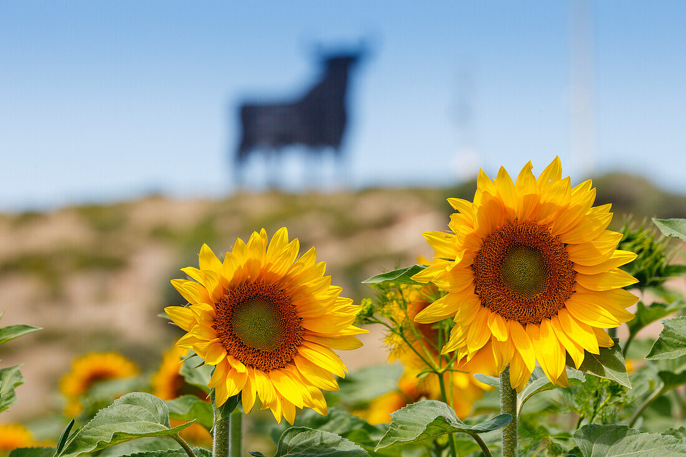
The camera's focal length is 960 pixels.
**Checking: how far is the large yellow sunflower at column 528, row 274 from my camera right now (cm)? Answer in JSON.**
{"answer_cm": 80.4}

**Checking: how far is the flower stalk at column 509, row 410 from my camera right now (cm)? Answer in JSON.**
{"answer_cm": 79.2}

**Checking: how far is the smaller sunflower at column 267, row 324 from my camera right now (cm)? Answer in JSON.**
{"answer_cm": 82.6}

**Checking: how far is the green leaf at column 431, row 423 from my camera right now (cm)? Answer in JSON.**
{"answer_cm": 73.2}

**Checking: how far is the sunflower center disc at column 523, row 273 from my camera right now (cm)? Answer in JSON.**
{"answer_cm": 80.3}

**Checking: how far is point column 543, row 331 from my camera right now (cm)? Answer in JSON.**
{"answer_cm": 79.2}

